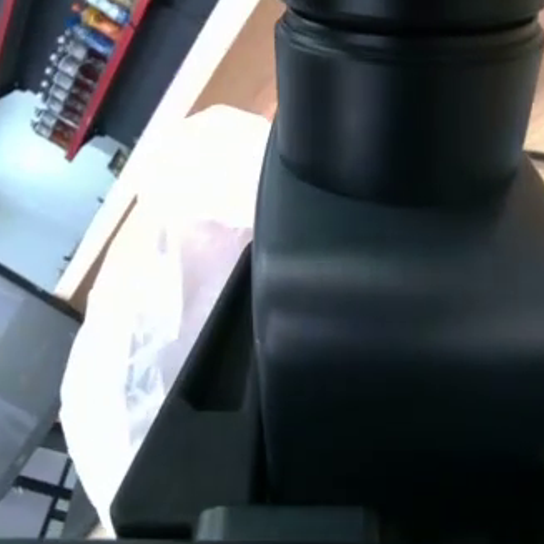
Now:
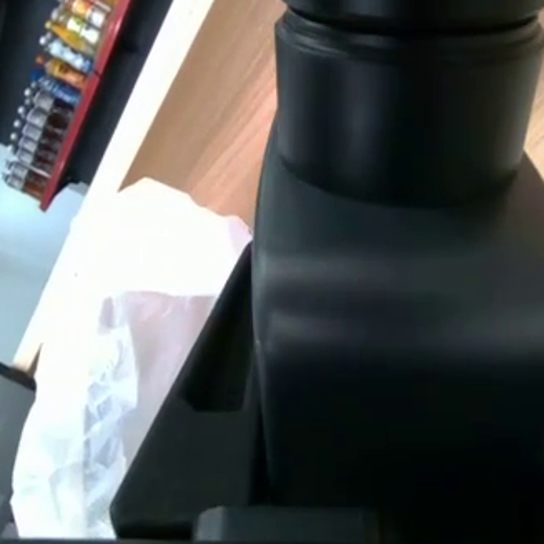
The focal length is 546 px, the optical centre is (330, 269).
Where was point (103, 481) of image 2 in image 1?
[143, 405]
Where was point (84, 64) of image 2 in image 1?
[119, 14]
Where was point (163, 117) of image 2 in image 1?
[235, 47]
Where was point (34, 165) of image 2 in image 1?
[62, 115]
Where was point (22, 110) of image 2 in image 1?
[54, 58]
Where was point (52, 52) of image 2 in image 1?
[88, 0]
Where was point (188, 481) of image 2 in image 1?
on the gripper
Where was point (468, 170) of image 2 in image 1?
on the gripper
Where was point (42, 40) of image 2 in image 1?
out of view
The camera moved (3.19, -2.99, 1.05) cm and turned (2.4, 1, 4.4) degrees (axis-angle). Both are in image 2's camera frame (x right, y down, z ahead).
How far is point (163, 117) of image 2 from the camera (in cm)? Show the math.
In image 1: (235, 47)
Lens distortion: small
Without the rotation = (235, 47) rotated by (-2.4, -1, -4.4) degrees = (211, 81)
Disparity in x = 211 - 163 = 48 px
Pixels from centre = 211 - 330 = -119 px
Depth = (focal length · move right - pixels from centre · move ahead) / disparity = (546 · 3.19 - (-119) · 1.05) / 48 = (1741.74 - (-124.95)) / 48 = 1866.69 / 48 = 38.9 cm
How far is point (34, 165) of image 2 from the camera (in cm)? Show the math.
In image 1: (62, 115)
Lens distortion: small
Without the rotation = (62, 115) rotated by (-2.4, -1, -4.4) degrees = (43, 159)
Disparity in x = 43 - 34 = 9 px, too small to triangulate
Estimated depth ≈ 215.9 cm
